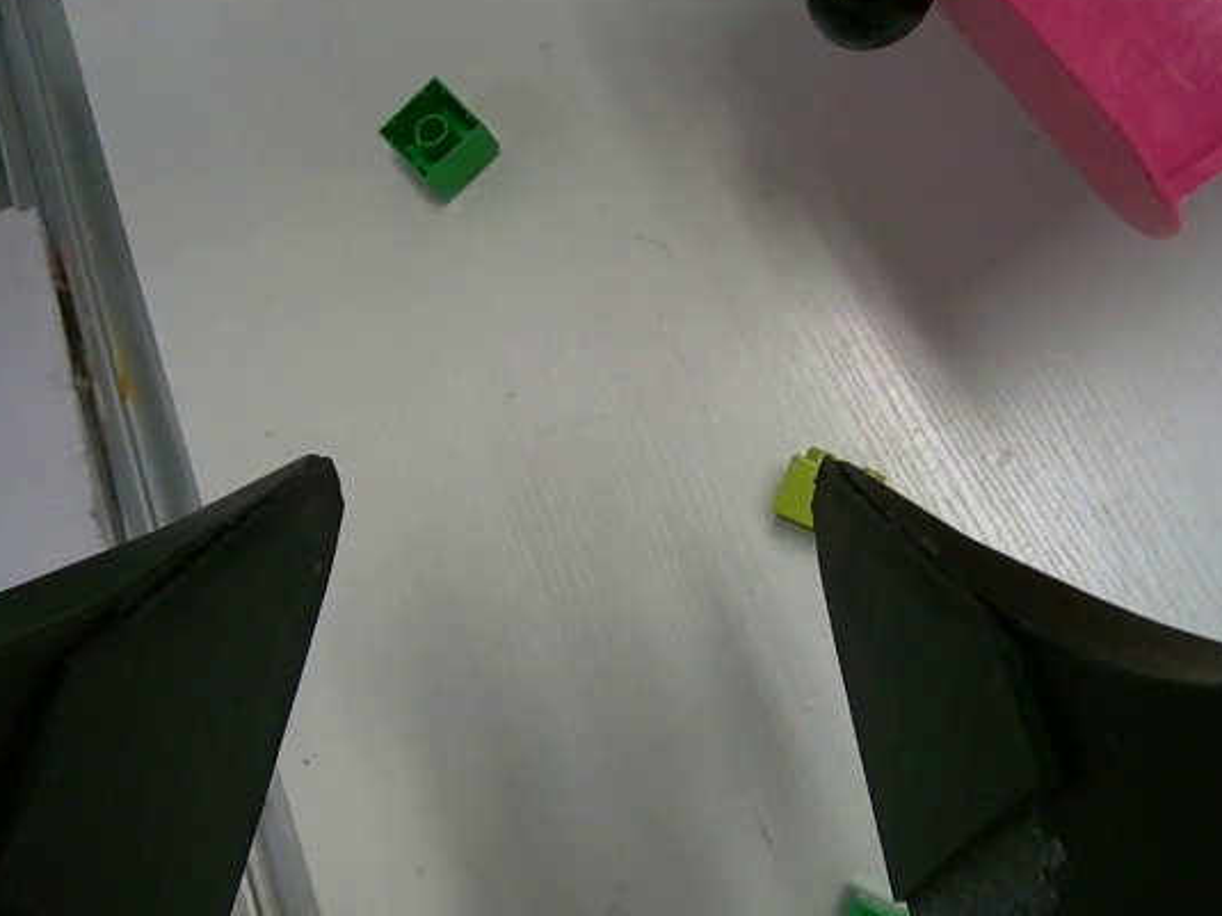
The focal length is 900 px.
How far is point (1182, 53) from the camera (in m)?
0.196
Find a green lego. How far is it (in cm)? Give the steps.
Pixel: (437, 133)
Edges: (407, 107), (474, 175)
Size in pixels = sqrt((474 - 407)**2 + (175 - 107)**2) = 95 px
Physical size ~ 3.8 cm
Depth = focal length * physical size / size in pixels = 900 * 3.8 / 95 = 36.0 cm
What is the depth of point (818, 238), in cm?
32.1
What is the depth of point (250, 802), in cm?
11.5
